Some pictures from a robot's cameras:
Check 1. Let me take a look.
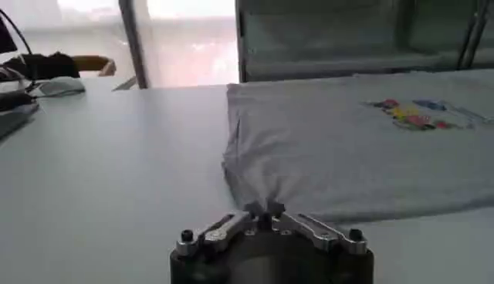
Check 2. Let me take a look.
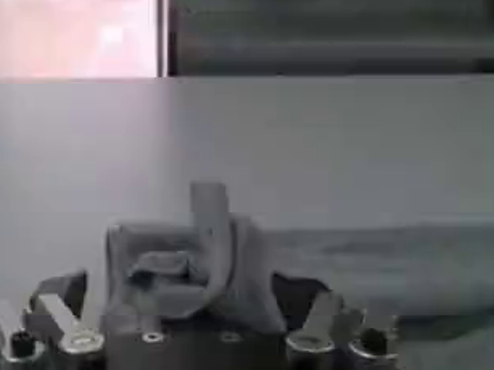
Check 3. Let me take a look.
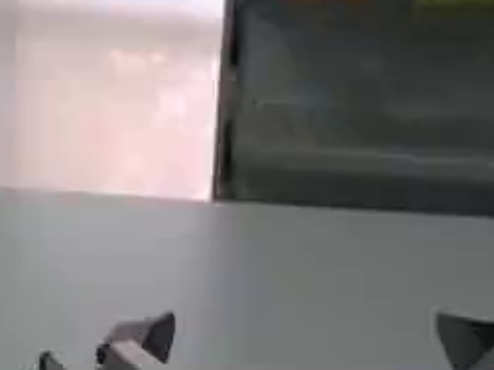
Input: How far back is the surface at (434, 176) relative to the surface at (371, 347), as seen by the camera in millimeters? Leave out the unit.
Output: 798
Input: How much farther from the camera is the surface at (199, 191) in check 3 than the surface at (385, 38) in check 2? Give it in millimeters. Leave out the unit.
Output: 542
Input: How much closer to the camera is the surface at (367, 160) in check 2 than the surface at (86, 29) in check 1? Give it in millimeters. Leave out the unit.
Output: 1214
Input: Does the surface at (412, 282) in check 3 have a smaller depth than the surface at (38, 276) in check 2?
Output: no
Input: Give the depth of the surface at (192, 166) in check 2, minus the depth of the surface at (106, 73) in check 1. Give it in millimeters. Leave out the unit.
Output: -922
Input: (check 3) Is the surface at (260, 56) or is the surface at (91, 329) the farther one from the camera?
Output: surface at (260, 56)
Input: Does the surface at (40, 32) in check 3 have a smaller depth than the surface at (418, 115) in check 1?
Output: no
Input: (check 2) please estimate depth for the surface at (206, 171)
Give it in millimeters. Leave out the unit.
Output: 386
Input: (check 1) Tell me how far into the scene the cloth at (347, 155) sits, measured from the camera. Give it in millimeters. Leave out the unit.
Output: 323
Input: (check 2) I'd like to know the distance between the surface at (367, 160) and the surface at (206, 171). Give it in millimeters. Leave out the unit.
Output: 128
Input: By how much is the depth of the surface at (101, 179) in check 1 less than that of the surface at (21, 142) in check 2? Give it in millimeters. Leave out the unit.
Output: 115
